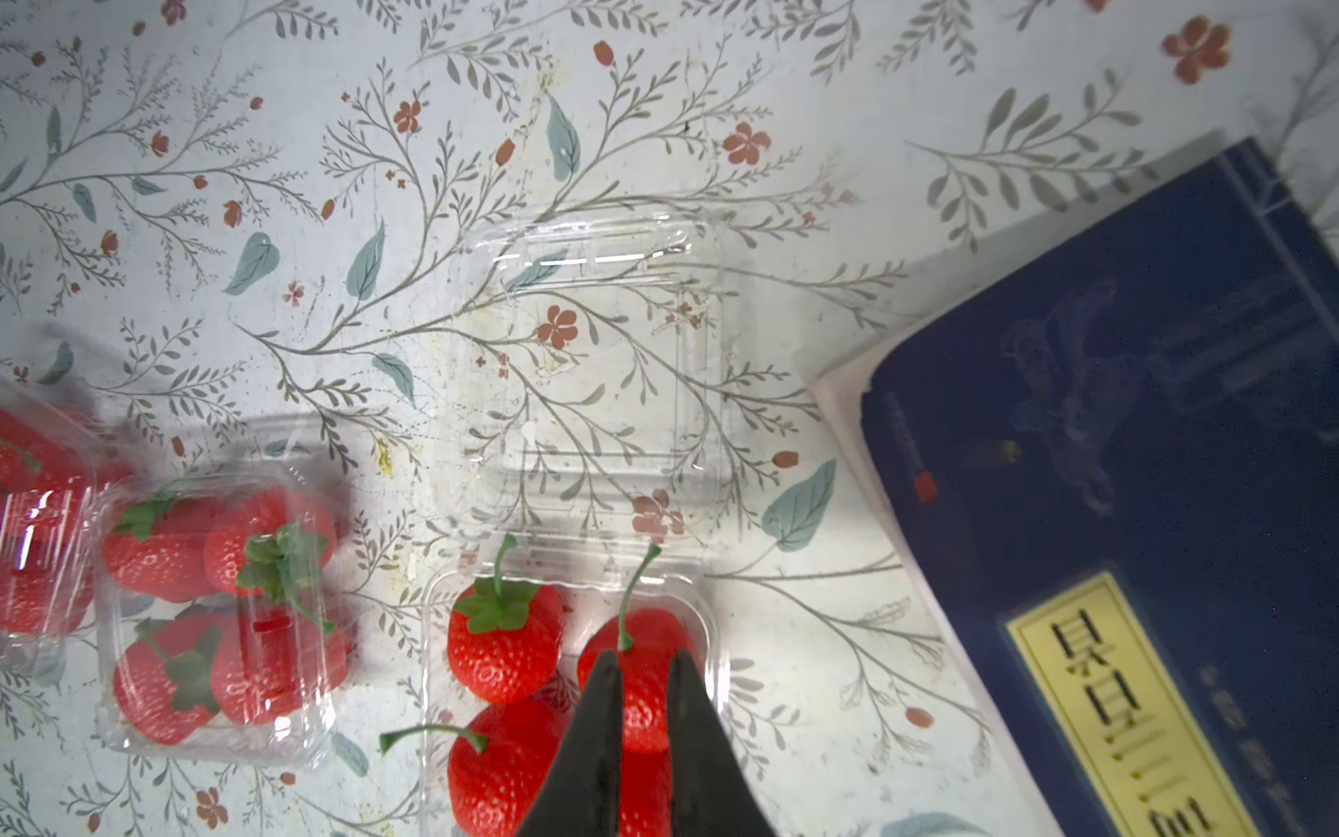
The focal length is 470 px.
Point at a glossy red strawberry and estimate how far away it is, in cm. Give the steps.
Position in the image: (155, 542)
Endpoints: (157, 597), (164, 498)
Size in the image = sqrt((164 - 157)^2 + (597 - 498)^2) = 99 px
Real size ≈ 3.6 cm
Depth = focal length * real size / size in the image = 470 * 3.6 / 99 = 17.1 cm
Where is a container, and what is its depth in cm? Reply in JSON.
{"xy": [225, 632], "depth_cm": 16.8}
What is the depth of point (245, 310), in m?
0.21
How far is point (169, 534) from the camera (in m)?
0.17
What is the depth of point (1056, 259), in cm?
12.9
